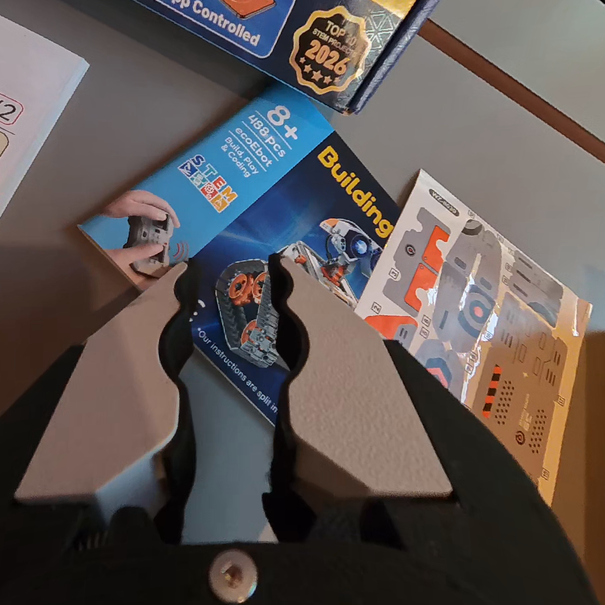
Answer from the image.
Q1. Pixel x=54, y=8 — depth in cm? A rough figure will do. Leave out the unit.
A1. 15

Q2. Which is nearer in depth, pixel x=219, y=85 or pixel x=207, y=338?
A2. pixel x=207, y=338

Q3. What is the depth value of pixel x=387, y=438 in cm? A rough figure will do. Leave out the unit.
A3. 8

